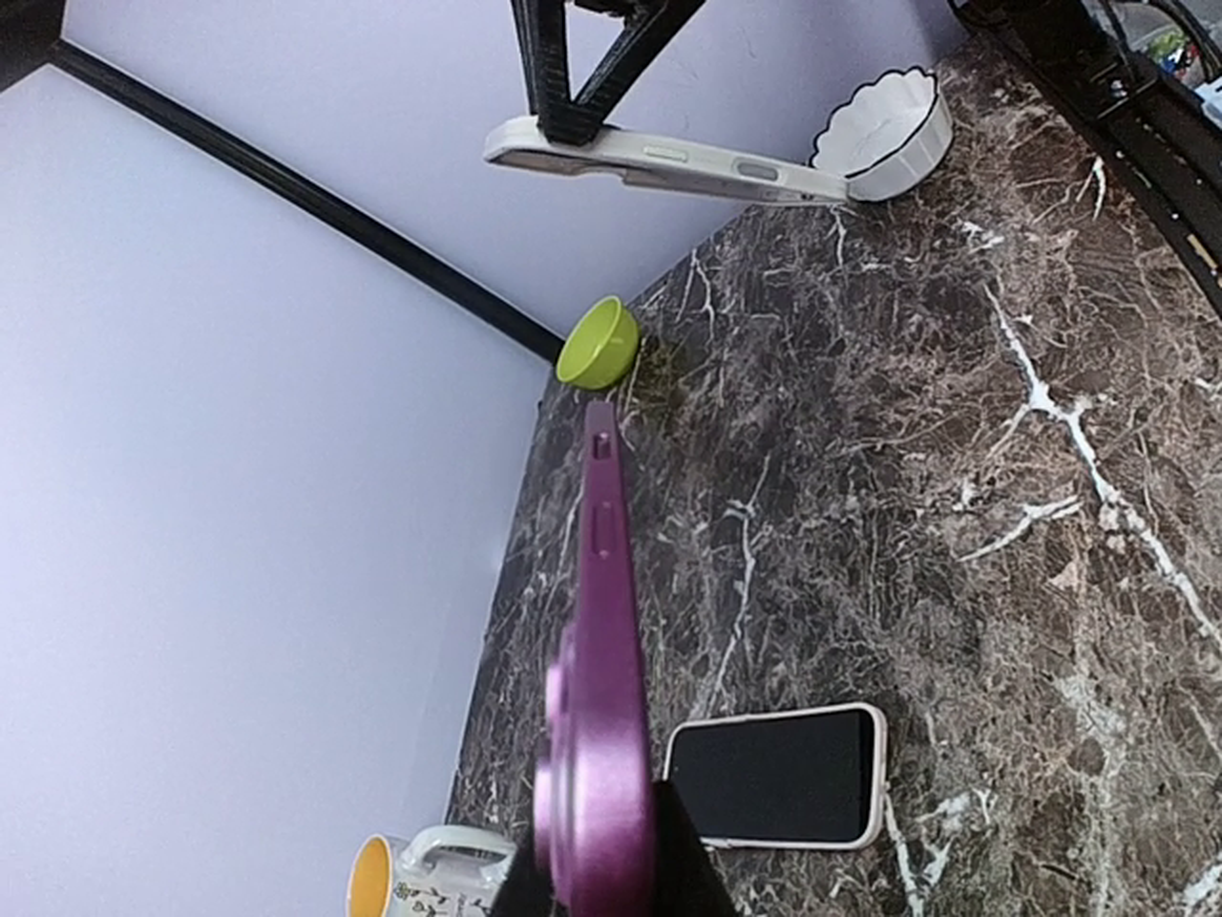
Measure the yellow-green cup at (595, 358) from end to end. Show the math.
Actual size: about 9.8 cm
Edge pixels: (581, 387), (622, 307)
Size in pixels = sqrt((622 - 581)^2 + (387 - 307)^2) = 90 px
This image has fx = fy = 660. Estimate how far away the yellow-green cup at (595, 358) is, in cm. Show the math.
Depth = focal length * actual size / size in pixels = 660 * 9.8 / 90 = 71.9 cm
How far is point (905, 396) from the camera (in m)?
0.382
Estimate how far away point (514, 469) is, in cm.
87.8
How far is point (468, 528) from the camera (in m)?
0.796
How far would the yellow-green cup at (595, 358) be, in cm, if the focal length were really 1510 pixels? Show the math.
Depth = focal length * actual size / size in pixels = 1510 * 9.8 / 90 = 164.4 cm
